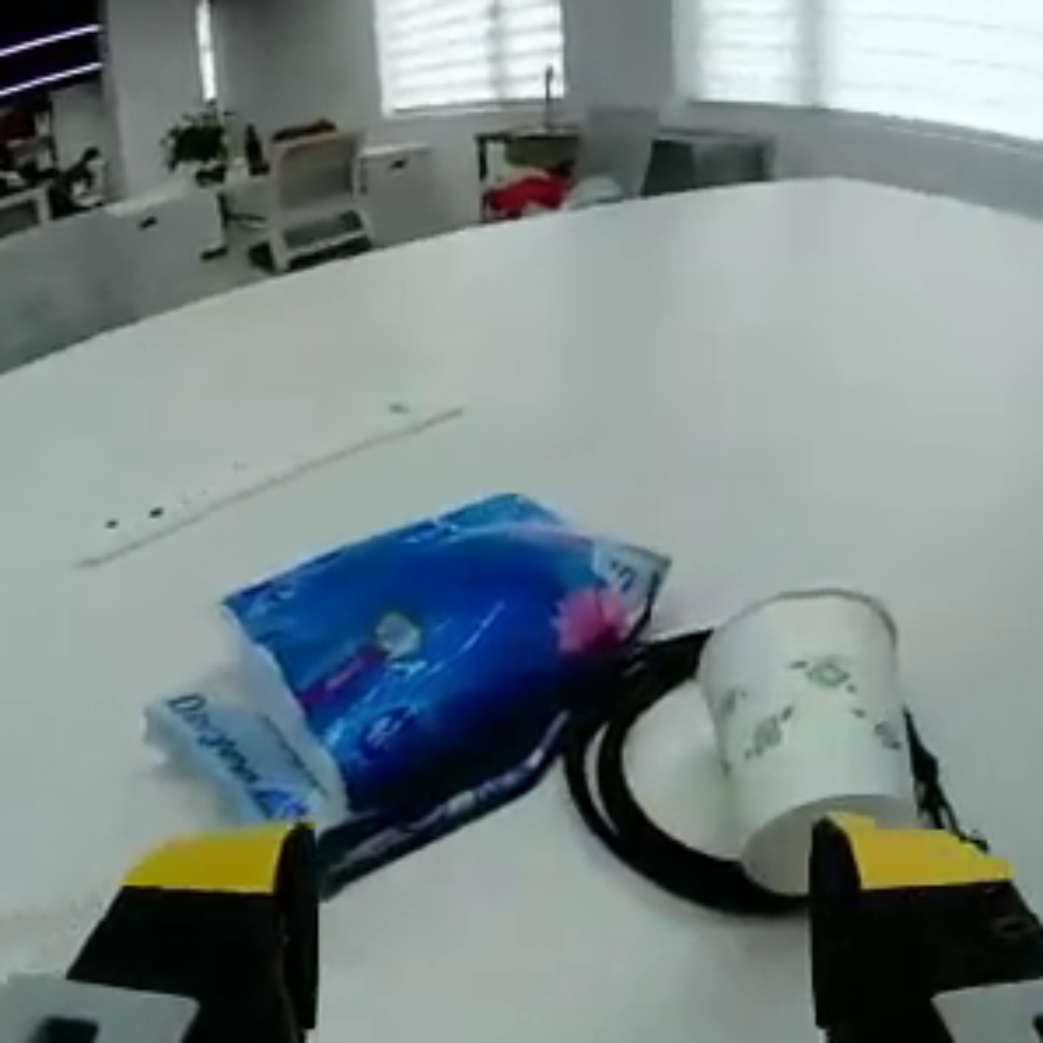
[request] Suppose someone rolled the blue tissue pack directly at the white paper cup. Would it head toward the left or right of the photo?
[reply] Right
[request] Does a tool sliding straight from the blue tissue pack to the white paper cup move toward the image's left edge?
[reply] No
